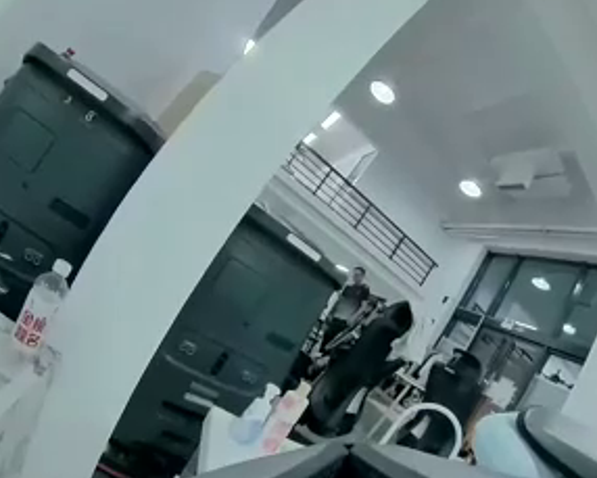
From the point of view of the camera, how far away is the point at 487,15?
329.2 cm

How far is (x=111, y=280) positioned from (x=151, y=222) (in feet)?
0.449

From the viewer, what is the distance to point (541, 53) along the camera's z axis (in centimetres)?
107.8

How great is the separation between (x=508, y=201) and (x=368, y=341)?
226.68 inches

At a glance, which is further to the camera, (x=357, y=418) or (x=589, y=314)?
(x=589, y=314)

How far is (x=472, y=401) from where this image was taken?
1.542 m

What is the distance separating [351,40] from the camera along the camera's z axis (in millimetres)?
705

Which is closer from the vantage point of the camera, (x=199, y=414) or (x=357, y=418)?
(x=199, y=414)

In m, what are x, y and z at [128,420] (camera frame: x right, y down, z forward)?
(-0.544, 0.533, 0.834)

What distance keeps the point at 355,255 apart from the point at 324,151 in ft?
7.895

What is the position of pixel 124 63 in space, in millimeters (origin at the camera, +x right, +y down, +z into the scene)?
(-1222, -1226, 2013)

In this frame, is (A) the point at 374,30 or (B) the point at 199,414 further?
(B) the point at 199,414

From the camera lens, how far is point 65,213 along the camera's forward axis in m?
0.791

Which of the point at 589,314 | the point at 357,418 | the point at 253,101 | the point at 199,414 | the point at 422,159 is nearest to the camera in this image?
the point at 253,101

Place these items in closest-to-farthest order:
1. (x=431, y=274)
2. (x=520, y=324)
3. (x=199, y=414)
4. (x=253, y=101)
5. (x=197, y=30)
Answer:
(x=253, y=101), (x=199, y=414), (x=197, y=30), (x=520, y=324), (x=431, y=274)

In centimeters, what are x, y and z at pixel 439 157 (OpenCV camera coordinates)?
(283.0, -175.3, 604.0)

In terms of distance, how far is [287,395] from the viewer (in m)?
0.709

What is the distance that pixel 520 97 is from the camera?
151.51 inches

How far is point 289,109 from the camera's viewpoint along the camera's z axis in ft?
2.204

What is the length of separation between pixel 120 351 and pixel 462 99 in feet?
18.535

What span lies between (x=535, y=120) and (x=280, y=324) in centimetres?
516.2

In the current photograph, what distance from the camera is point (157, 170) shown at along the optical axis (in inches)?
23.74

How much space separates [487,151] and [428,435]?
5196 mm
